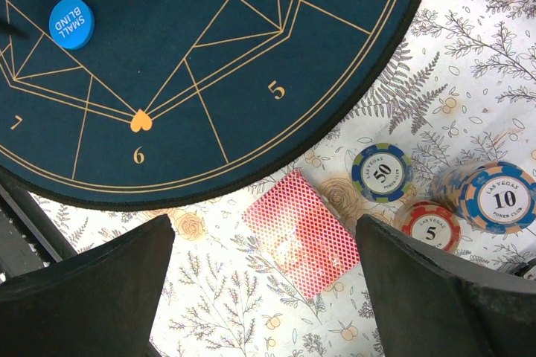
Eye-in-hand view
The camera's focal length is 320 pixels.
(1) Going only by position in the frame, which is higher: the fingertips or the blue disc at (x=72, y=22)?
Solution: The blue disc at (x=72, y=22) is higher in the frame.
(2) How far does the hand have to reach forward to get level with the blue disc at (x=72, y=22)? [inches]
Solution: It's 9.7 in.
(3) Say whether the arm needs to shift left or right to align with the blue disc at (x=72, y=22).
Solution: It's left for the blue disc at (x=72, y=22).
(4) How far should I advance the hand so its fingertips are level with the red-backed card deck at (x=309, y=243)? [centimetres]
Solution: Approximately 5.2 cm.
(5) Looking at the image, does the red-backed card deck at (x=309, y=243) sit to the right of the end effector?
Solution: yes
